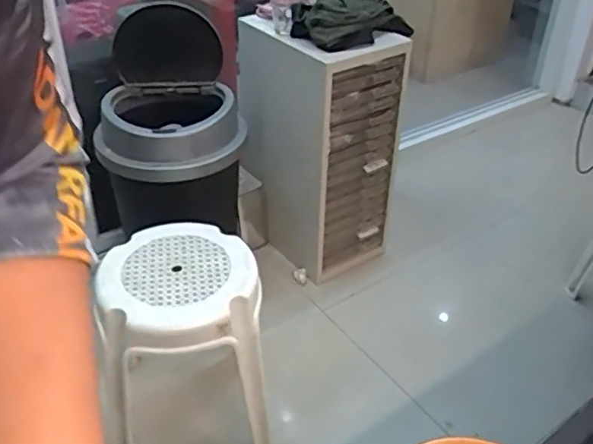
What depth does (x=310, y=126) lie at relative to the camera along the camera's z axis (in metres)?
1.556

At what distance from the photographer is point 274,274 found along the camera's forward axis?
73.59 inches

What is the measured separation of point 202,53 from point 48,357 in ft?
4.261

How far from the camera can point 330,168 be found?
64.45 inches

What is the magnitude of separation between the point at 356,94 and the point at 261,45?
30.4 centimetres

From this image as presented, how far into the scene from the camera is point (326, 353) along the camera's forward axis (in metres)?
1.695

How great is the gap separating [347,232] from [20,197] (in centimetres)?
150.1

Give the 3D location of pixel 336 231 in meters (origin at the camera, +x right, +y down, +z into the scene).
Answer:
(0.116, 0.028, 1.784)

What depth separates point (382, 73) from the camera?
1.554 m

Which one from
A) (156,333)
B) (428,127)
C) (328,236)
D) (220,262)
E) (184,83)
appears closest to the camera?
(156,333)

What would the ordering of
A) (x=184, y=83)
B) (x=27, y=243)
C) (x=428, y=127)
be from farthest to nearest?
(x=428, y=127)
(x=184, y=83)
(x=27, y=243)

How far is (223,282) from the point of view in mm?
1175

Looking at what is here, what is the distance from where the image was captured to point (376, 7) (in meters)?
1.570

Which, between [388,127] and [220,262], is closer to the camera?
[220,262]

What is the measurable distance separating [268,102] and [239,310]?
751mm

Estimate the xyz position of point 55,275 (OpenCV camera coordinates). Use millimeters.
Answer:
(-137, 30, 341)

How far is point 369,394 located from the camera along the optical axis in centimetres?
159.1

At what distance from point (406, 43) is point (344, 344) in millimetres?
825

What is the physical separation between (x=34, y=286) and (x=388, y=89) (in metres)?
1.367

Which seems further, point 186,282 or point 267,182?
point 267,182

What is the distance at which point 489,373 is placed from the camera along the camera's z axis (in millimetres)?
2232

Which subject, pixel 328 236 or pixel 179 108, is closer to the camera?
pixel 179 108

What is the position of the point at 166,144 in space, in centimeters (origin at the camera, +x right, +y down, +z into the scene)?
(-30.9, -18.4, 141.2)
